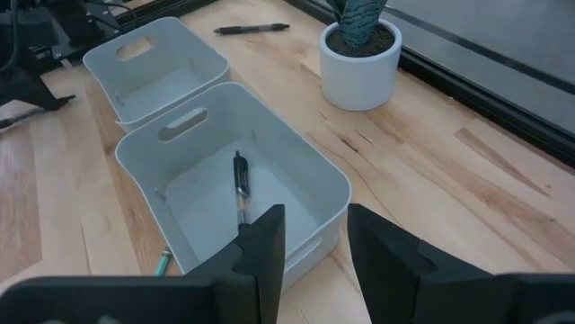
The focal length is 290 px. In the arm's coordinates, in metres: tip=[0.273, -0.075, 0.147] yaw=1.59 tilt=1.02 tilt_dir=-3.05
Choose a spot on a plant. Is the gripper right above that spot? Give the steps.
Plant: at (354, 22)
Going straight down, the gripper lands at: (323, 308)
Error right in the picture ≈ 0.052 m
Error up in the picture ≈ 0.246 m
Picture right, in the arm's axes = (cos(yaw), sin(yaw)) = (cos(1.59), sin(1.59)) = (-0.019, 1.000)
Picture up, in the arm's axes = (-sin(yaw), cos(yaw)) = (-1.000, -0.019)
Move = error right × picture right + error up × picture up = 0.052 × (-0.019, 1.000) + 0.246 × (-1.000, -0.019) = (-0.247, 0.047) m
Goal = tip + move = (0.273, -0.075) + (-0.247, 0.047) = (0.026, -0.028) m
Distance to move = √((-0.247)² + 0.047²) = 0.251 m
Lined up (within 0.02 m)? 0.251 ≥ 0.02, so no
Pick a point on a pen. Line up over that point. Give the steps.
Pen: at (240, 162)
Going straight down, the gripper lands at: (323, 308)
Error right in the picture ≈ -0.082 m
Error up in the picture ≈ 0.150 m
Picture right, in the arm's axes = (cos(yaw), sin(yaw)) = (cos(1.59), sin(1.59)) = (-0.019, 1.000)
Picture up, in the arm's axes = (-sin(yaw), cos(yaw)) = (-1.000, -0.019)
Move = error right × picture right + error up × picture up = -0.082 × (-0.019, 1.000) + 0.150 × (-1.000, -0.019) = (-0.148, -0.085) m
Goal = tip + move = (0.273, -0.075) + (-0.148, -0.085) = (0.125, -0.160) m
Distance to move = √((-0.148)² + (-0.085)²) = 0.171 m
Lined up before moving (within 0.02 m)? 0.171 ≥ 0.02, so no
